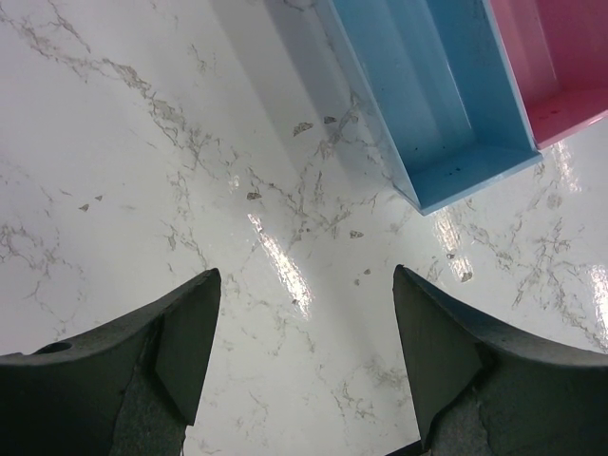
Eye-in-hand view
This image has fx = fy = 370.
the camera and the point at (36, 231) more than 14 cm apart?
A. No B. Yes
B
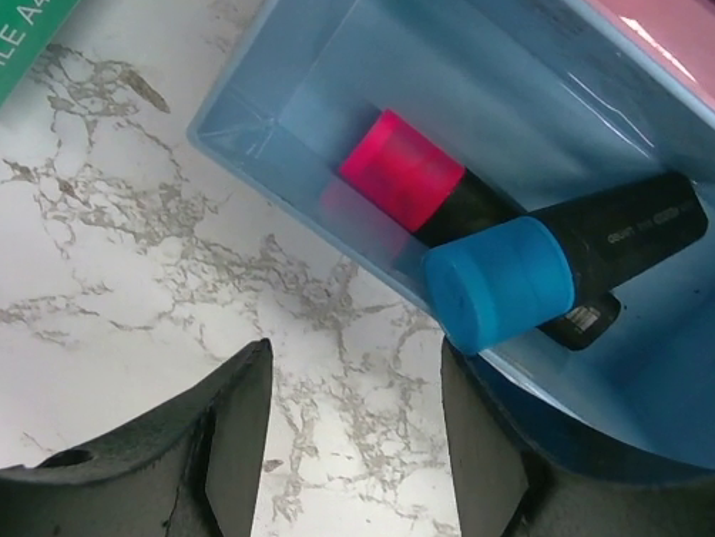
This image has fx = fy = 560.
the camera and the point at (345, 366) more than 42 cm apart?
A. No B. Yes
A
